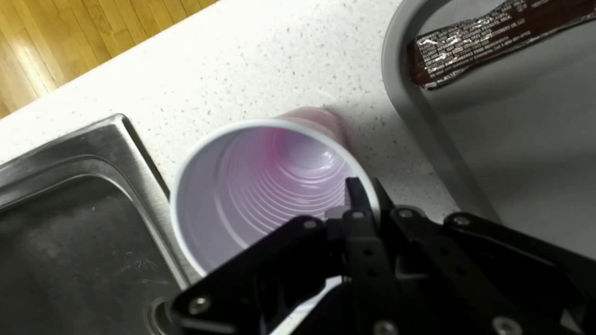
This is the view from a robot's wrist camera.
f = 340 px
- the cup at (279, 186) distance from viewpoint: 0.224 metres
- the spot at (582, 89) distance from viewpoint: 0.218 metres
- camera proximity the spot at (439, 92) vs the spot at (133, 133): The spot at (439, 92)
